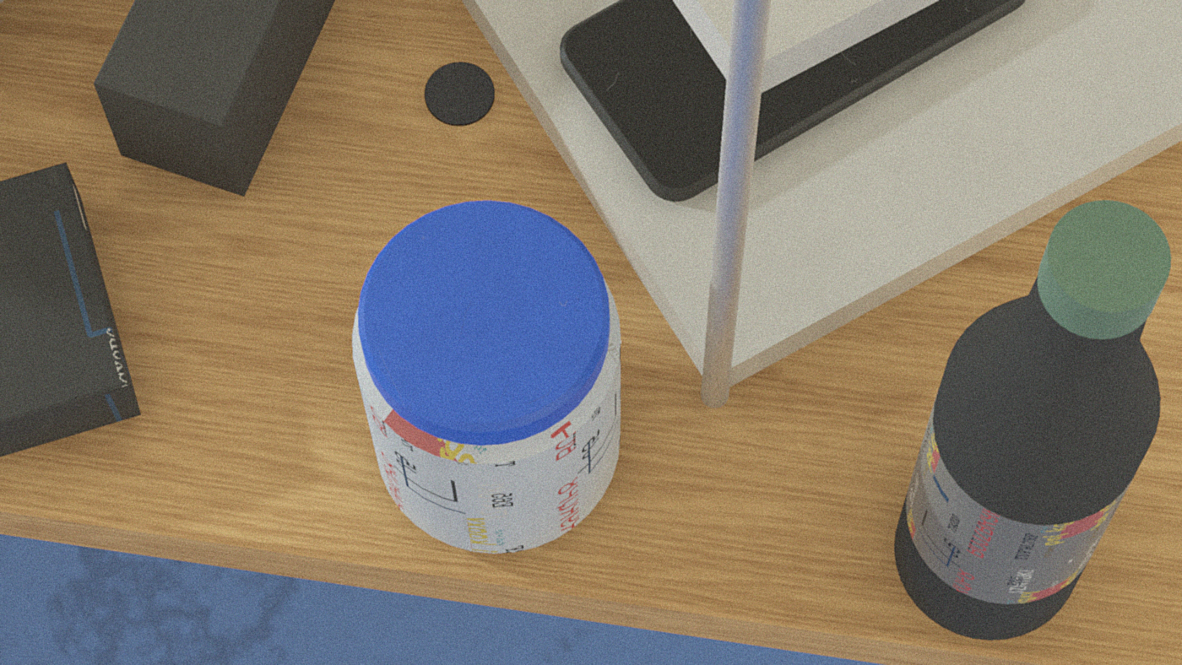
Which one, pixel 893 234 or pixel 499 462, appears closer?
pixel 499 462

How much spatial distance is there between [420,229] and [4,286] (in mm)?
165

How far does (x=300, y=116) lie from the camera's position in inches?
36.31

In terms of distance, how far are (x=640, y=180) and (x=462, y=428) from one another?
162mm

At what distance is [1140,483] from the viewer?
2.847 feet

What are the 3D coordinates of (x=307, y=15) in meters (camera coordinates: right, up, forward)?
(-0.097, 0.109, 0.912)

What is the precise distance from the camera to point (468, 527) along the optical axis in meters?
0.83

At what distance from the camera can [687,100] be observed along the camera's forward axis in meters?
0.90

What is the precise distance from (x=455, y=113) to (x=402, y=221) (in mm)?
44

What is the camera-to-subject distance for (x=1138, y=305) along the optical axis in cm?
64.1

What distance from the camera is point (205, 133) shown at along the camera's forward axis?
2.860ft

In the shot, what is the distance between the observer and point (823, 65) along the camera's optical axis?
0.90 metres

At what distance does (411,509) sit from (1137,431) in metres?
0.24

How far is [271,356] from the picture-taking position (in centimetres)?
88.8

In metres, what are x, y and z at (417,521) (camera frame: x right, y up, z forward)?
(-0.056, -0.061, 0.852)

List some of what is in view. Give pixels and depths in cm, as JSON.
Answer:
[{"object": "jar", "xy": [490, 375], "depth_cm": 76.6}, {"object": "bottle", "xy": [1037, 431], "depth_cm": 70.3}]

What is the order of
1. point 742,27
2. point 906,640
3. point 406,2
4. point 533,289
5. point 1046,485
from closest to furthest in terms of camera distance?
point 742,27, point 1046,485, point 533,289, point 906,640, point 406,2
